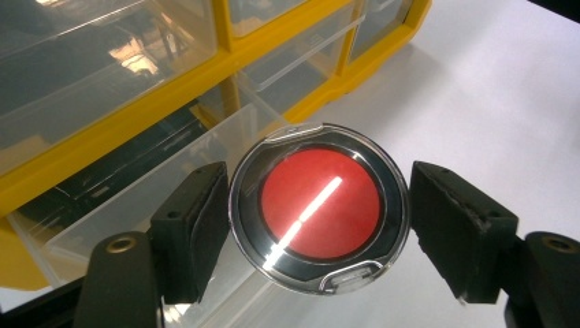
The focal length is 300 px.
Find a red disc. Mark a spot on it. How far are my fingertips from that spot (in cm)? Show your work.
Where the fingertips would meet: at (315, 183), depth ≈ 11.4 cm
Red disc: at (320, 204), depth ≈ 8.8 cm
Forward = object depth − fingertip depth = 8.8 − 11.4 = -2.6 cm
Right of the fingertips ≈ -0.1 cm
Down from the fingertips ≈ 0.4 cm
Total distance = √(forward² + right² + down²) = √((-2.6)² + (-0.1)² + 0.4²) = 2.6 cm
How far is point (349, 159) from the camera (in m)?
0.094
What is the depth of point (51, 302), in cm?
6.0
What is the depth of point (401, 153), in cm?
27.4
